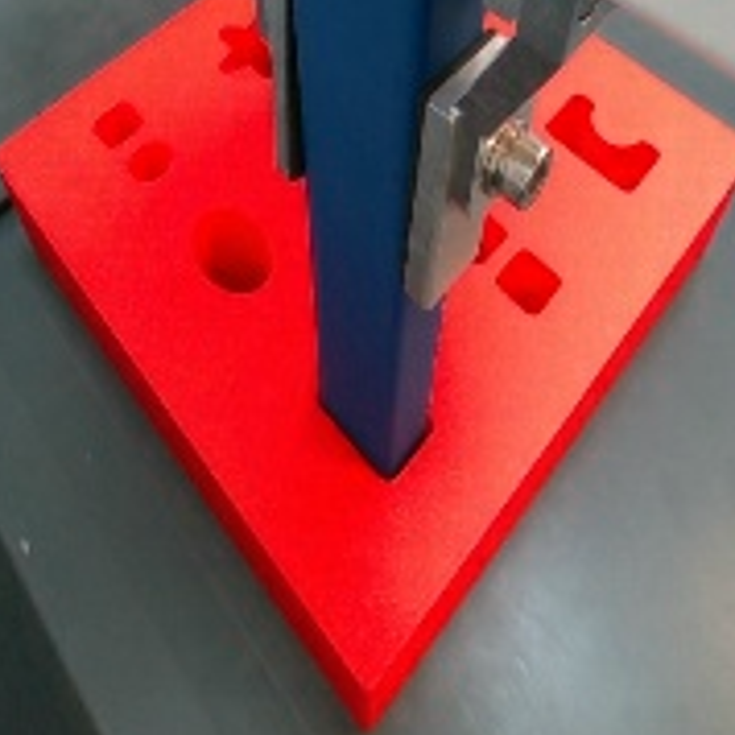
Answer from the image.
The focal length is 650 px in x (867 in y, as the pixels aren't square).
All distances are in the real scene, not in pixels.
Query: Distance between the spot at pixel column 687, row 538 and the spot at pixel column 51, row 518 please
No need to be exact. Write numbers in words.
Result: twenty-five centimetres
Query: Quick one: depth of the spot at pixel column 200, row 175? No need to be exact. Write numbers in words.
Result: twenty-six centimetres
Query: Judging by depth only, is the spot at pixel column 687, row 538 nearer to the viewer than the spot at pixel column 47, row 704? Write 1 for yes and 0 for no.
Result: 0
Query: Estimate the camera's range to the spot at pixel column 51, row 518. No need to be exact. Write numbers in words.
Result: twenty-five centimetres
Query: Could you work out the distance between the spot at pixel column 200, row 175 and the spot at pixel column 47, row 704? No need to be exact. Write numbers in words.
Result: fifteen centimetres
